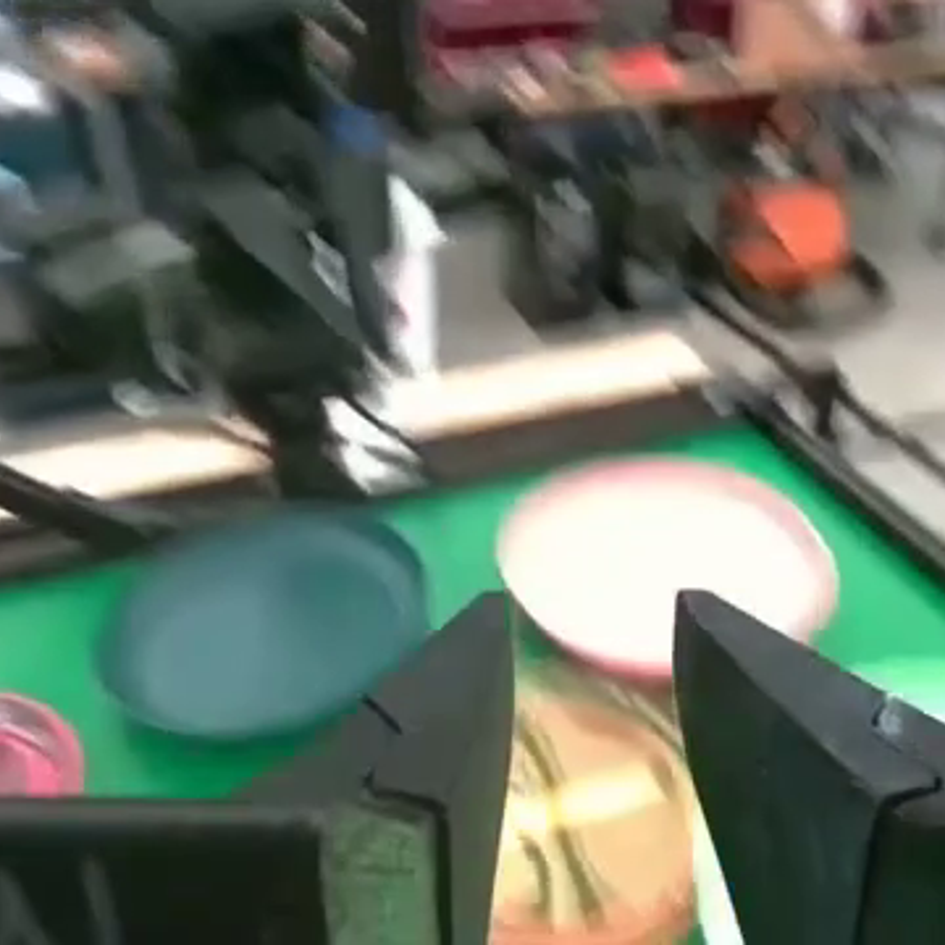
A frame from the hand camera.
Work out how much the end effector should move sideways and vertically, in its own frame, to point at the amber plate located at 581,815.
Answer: 2.3 cm to the right / 23.1 cm down.
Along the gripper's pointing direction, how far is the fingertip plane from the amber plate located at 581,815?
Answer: Roughly 22.4 cm.
